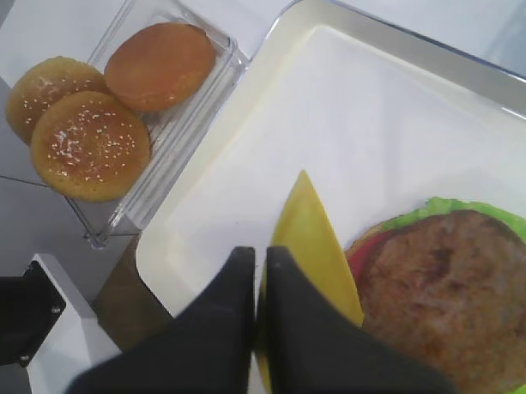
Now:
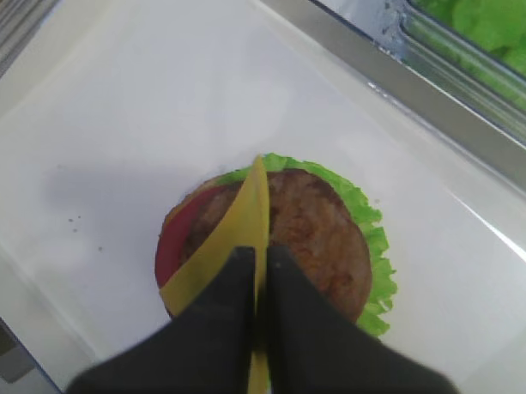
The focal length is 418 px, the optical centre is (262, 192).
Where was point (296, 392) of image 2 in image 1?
on the gripper
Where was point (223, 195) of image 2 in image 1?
[395, 239]
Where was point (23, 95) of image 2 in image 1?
[208, 168]
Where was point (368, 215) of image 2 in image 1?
out of view
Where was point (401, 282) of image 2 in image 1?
out of view
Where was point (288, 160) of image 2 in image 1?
[453, 202]
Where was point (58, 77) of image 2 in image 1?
[233, 151]
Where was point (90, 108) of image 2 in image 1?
[261, 173]
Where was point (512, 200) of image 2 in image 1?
out of view
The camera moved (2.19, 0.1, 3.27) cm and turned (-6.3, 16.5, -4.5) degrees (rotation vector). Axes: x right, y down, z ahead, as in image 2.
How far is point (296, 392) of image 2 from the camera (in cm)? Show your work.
Match in image 1: it moves with the camera, so can't triangulate
Depth by eye ~ 5.2 cm
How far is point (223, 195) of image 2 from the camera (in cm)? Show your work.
Match in image 1: (395, 239)
Lens distortion: small
With the camera's turn undone = (395, 239) rotated by (6.3, -16.5, 4.5) degrees = (268, 197)
Shift in x = 268 - 223 = 45 px
Pixels from centre = 268 - 262 = 6 px
Depth = (focal length * move right - pixels from centre * move ahead) / shift = (418 * 2.19 - 6 * 3.27) / 45 = (915.42 - 19.62) / 45 = 895.8 / 45 = 19.9 cm
